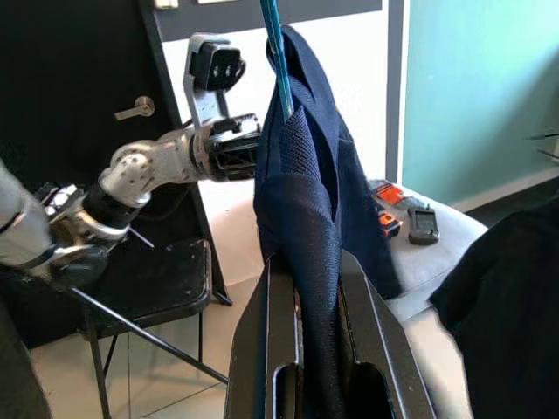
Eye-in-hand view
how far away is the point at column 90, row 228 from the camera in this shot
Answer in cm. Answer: 38.9 cm.
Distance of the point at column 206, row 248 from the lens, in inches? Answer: 44.1 in.
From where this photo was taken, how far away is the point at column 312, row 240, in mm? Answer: 82 mm.
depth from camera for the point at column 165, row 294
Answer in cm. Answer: 95.8 cm.
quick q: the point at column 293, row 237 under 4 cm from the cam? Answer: No.
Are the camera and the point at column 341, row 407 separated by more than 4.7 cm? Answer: Yes.
